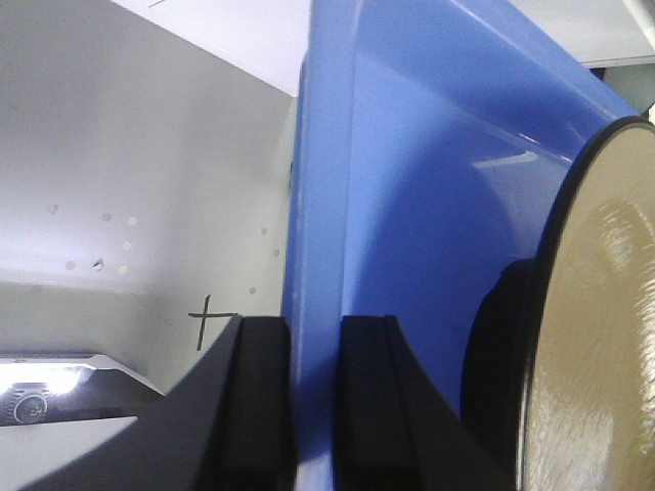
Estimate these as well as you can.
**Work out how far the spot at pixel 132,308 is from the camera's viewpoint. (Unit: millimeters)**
1183 mm

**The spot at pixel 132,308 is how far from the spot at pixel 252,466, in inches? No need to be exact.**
47 in

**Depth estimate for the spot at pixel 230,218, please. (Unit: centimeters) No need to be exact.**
130 cm

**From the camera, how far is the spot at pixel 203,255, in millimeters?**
1270 mm

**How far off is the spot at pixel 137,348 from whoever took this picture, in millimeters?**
1206 mm

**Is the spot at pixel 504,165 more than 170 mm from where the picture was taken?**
yes

